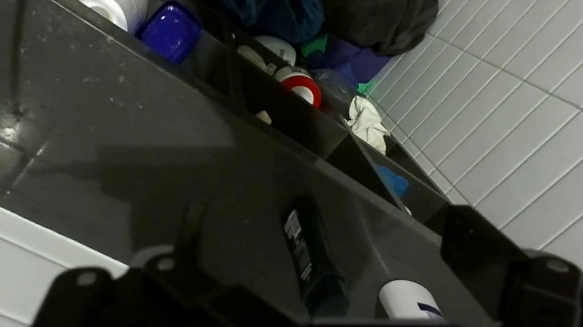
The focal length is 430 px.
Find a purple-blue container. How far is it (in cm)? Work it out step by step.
Position in the image: (170, 31)
Edge pixels: (152, 16), (193, 47)
Size in pixels = √((193 - 152)² + (47 - 16)²) = 51 px
True size ≈ 7.0 cm
Depth = focal length × true size / size in pixels = 430 × 7.0 / 51 = 59.0 cm
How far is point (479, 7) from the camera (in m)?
1.090
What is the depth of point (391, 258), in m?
0.499
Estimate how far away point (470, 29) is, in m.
1.071
